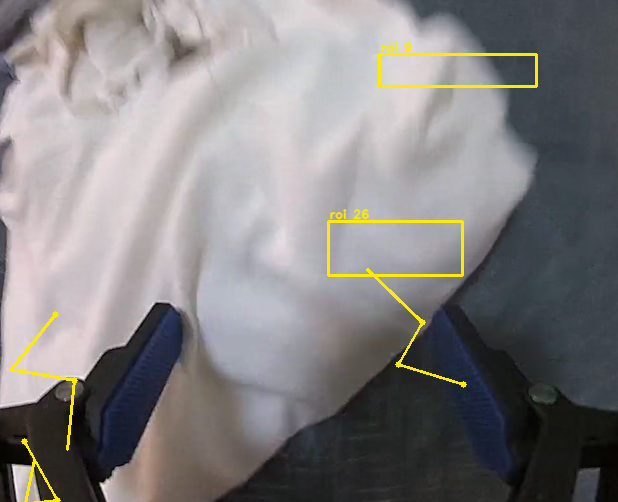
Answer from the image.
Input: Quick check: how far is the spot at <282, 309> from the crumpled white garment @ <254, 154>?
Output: About 5.7cm.
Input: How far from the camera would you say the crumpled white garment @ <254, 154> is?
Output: About 14.3cm.
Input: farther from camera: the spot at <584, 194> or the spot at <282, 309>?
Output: The spot at <584, 194>.
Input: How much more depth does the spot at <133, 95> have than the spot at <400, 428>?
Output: About 5.0cm.
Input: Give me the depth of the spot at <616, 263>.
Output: About 16.2cm.
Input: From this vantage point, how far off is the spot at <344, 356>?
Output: About 13.7cm.
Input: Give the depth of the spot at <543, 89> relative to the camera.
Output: About 21.5cm.
